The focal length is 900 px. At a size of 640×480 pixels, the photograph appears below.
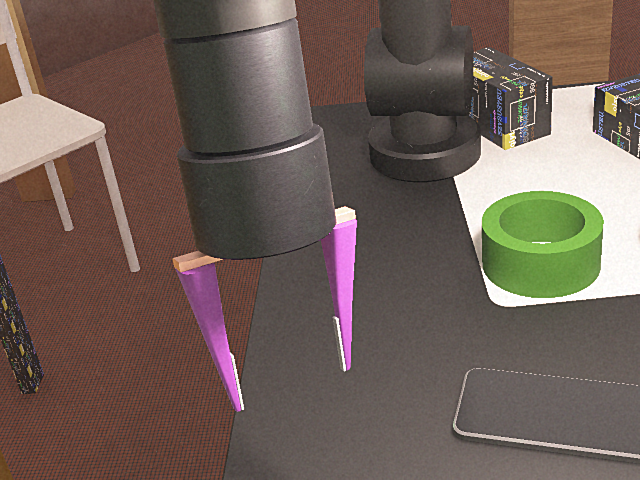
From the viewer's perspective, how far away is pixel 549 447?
0.64 meters

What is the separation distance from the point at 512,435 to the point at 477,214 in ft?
1.06

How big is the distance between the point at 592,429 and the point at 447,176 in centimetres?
40.3

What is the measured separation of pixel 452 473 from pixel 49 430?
1.64m

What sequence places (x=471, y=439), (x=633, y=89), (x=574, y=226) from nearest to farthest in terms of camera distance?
(x=471, y=439), (x=574, y=226), (x=633, y=89)

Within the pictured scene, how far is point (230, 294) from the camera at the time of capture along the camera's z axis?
8.063 ft

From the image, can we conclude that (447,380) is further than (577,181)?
No

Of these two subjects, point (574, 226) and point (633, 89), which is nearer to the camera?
point (574, 226)

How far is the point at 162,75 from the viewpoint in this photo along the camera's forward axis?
3916 millimetres

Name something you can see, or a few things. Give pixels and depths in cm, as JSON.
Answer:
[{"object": "box", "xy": [510, 99], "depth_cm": 100.5}]

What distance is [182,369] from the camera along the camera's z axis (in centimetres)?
221.1

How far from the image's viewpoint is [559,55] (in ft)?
10.53

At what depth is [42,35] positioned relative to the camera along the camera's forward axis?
13.112 feet

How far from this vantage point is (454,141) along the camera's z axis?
99.3 centimetres

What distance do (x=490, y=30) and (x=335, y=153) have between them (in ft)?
9.99

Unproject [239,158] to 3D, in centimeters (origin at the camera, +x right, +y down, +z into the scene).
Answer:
(-4.2, -4.3, 47.1)

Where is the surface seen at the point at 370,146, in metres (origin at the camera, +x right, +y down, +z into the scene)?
(0.057, -0.106, 1.021)

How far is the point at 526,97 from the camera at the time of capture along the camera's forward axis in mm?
1013
